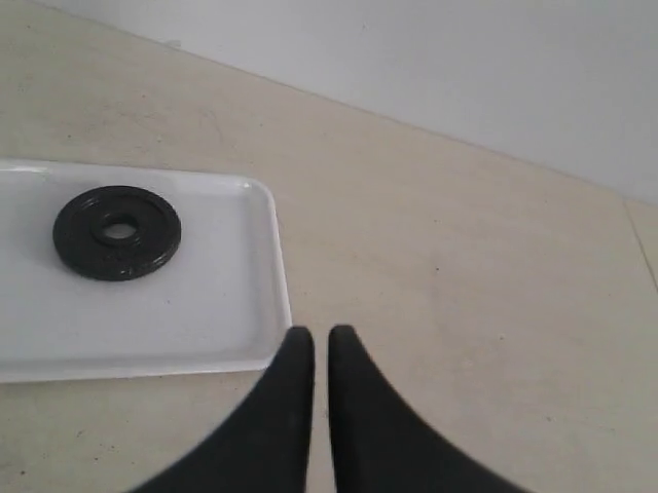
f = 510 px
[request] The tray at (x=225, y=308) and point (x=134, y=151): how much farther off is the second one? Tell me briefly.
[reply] Looks like 8.7 cm.
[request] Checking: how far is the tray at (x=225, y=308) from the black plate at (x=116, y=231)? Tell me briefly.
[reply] It comes to 10.8 cm.
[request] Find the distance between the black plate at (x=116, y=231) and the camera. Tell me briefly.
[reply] 40.5 cm.
